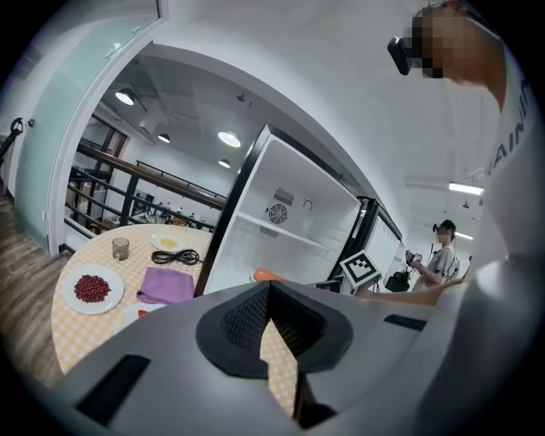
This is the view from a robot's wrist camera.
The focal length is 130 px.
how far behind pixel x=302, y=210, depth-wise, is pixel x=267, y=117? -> around 186.6 centimeters
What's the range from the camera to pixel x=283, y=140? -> around 25.5 centimeters
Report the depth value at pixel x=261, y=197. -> around 47.2 centimeters
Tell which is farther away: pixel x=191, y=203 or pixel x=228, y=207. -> pixel x=191, y=203
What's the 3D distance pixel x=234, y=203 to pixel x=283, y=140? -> around 17.3 centimeters
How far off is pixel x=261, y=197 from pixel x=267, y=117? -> around 290.8 centimeters
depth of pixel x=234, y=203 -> around 25.5 centimeters
